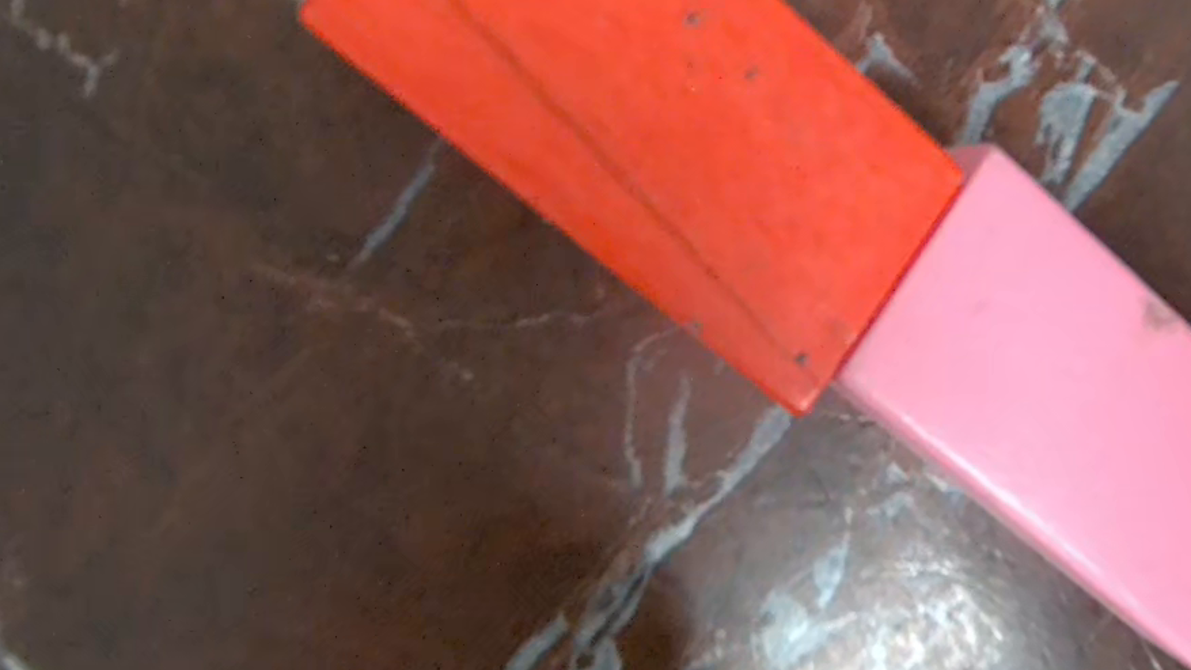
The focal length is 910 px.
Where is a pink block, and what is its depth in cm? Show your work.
Position in the image: (1028, 363)
Endpoints: (1006, 522), (1175, 314)
Span in pixels = sqrt((1175 - 1006)^2 + (522 - 314)^2) = 268 px
Physical span: about 2.9 cm
Depth = focal length * physical span / span in pixels = 910 * 2.9 / 268 = 9.8 cm
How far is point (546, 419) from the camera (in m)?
0.10
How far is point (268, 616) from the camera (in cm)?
9.6
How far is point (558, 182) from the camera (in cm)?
8.6
